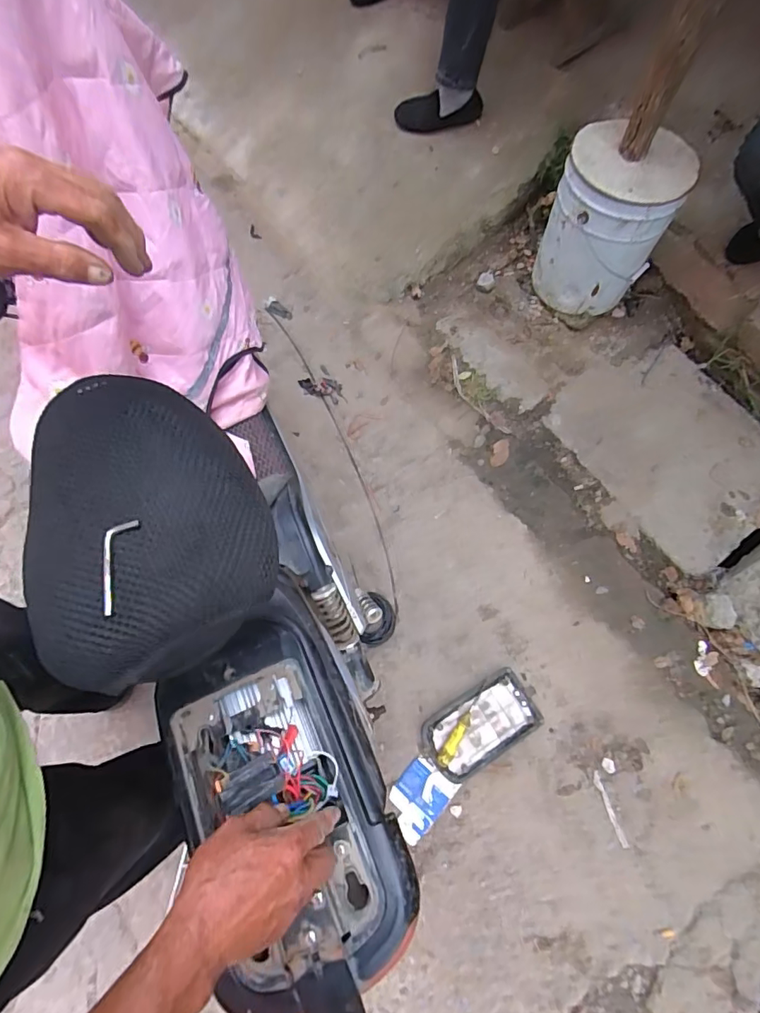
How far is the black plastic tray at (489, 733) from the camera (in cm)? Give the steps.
Endpoints: (429, 761), (527, 691)
Physical size ≈ 26.6 cm
Size in pixels = sqrt((527 - 429)^2 + (761 - 691)^2) = 120 px
Focal length ≈ 500 px
Distance from the camera = focal length * physical size / size in pixels = 500 * 26.6 / 120 = 110.8 cm
